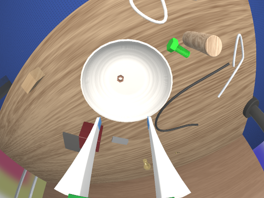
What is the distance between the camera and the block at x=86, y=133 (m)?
About 0.284 metres
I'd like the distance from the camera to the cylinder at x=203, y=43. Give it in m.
About 0.138 metres
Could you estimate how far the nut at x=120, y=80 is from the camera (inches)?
About 9.7 inches
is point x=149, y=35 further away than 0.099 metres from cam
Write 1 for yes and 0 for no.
1
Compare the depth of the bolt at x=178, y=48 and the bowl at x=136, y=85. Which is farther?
The bowl
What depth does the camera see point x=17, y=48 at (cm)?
About 72.9 centimetres
